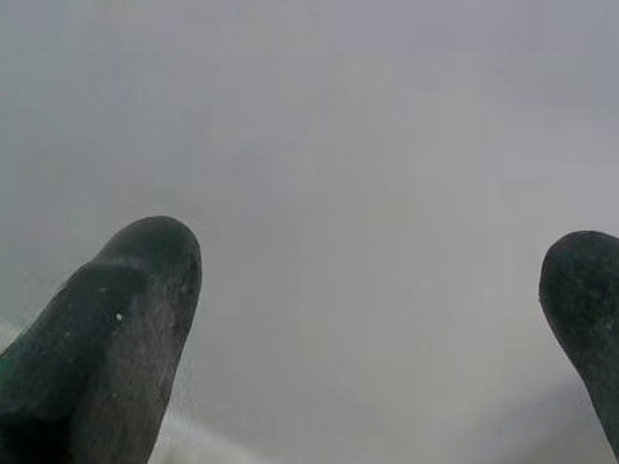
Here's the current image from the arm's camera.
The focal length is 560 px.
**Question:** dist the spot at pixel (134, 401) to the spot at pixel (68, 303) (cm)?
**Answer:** 1.6

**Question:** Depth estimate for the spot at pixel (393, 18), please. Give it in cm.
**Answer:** 28.6

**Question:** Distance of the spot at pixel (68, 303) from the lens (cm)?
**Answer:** 7.0

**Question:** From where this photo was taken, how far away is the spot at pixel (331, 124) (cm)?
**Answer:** 34.8

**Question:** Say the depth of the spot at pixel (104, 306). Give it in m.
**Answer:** 0.069

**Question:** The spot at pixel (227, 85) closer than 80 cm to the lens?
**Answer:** Yes

